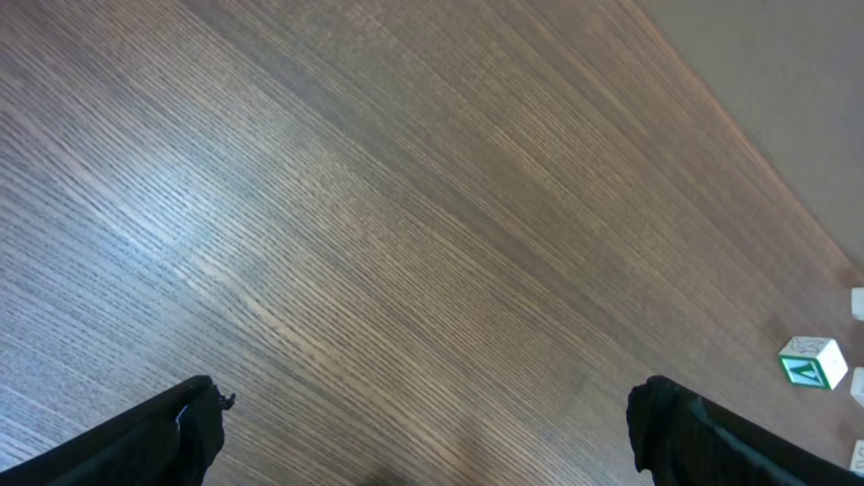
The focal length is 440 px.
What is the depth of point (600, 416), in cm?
28.9
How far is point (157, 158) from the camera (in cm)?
21.1
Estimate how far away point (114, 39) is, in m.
0.212
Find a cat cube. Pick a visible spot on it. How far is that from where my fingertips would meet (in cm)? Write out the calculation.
Where the fingertips would meet: pixel (428, 399), depth ≈ 9.5 cm
Cat cube: pixel (812, 358), depth ≈ 34.3 cm
Ahead = object depth - fingertip depth = 34.3 - 9.5 = 24.8 cm
Right of the fingertips ≈ 30.1 cm
Down from the fingertips ≈ 5.7 cm
Straight-line distance = √(ahead² + right² + down²) = √(24.8² + 30.1² + 5.7²) = 39.4 cm
